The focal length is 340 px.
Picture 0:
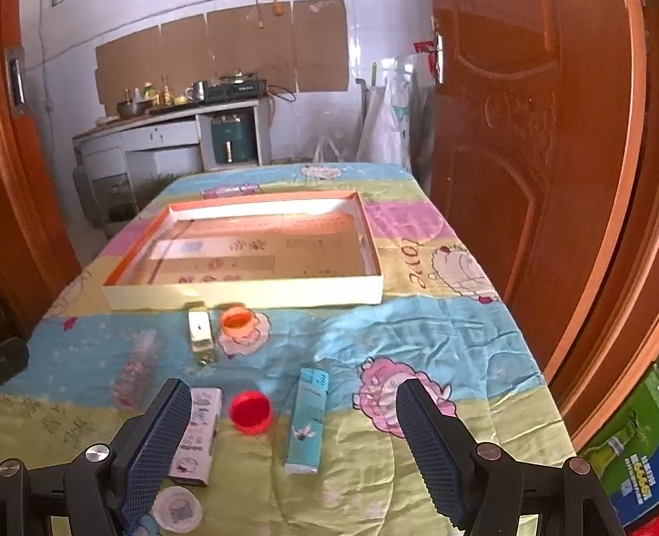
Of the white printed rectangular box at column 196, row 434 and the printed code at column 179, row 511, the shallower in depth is the printed code.
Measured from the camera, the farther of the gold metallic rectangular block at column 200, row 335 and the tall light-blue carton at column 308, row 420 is the gold metallic rectangular block.
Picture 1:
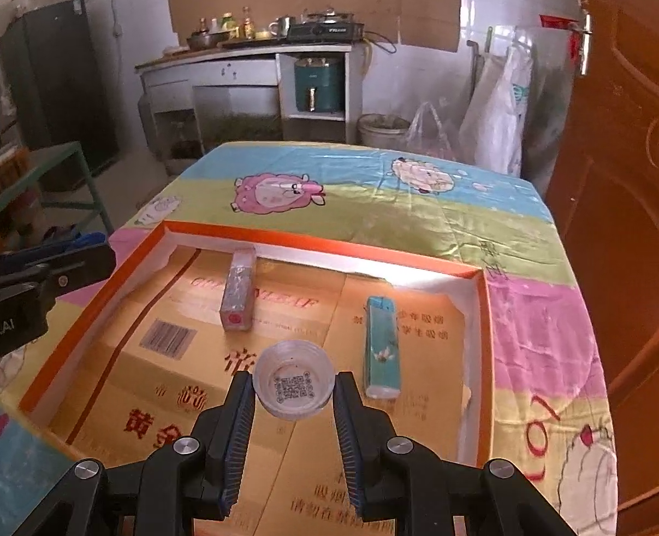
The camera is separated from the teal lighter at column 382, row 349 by 21.5 cm.
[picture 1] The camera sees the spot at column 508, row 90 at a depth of 97.5 cm.
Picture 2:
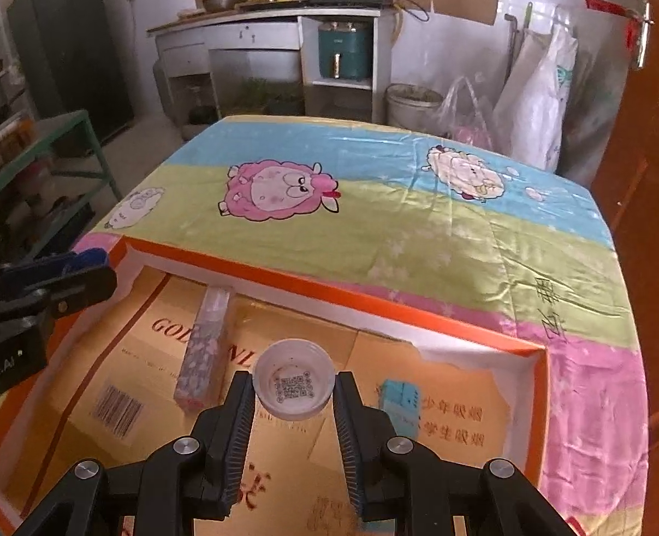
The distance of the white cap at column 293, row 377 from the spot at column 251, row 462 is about 6.5 cm.
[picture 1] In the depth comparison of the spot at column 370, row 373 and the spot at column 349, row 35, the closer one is the spot at column 370, row 373.
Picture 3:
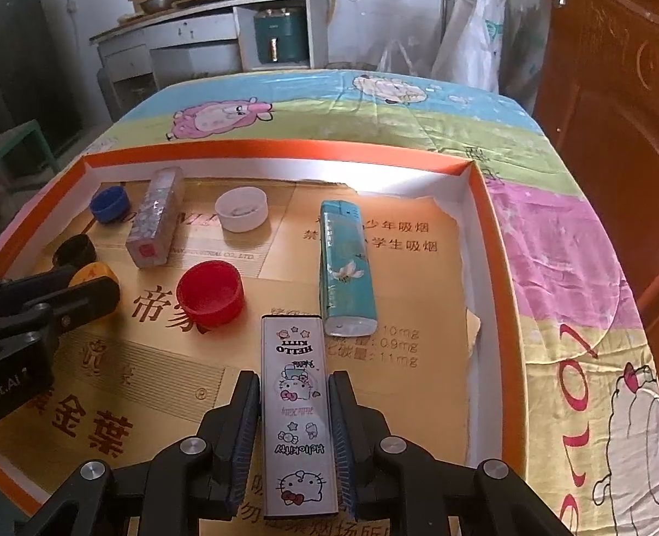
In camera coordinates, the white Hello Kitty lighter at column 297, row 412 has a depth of 11.0 cm.
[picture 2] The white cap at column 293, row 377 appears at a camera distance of 12.2 cm.
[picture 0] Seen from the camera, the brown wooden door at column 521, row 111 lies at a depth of 58.2 cm.
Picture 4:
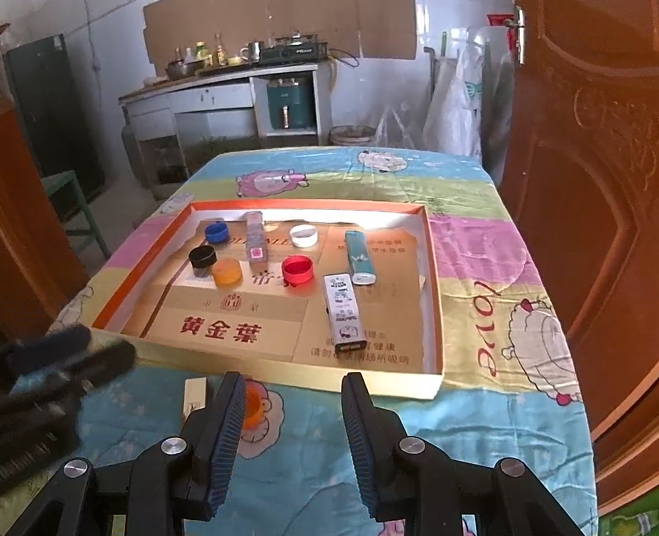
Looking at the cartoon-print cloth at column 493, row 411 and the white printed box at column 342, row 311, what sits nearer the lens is the cartoon-print cloth.
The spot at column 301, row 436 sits 20.7 cm from the camera.
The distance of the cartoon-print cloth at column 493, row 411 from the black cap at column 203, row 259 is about 30.8 cm.
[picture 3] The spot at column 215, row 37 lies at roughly 122.3 cm from the camera.
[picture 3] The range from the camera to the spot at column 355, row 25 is 146.5 cm.
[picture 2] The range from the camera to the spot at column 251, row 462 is 14.6 cm.
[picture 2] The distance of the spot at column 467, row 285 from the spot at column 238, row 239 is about 18.1 cm.
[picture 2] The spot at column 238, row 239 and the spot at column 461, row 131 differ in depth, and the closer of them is the spot at column 238, row 239.
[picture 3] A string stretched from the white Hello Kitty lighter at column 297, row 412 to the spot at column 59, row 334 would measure 10.3 cm.
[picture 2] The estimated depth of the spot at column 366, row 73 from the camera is 135.2 cm.
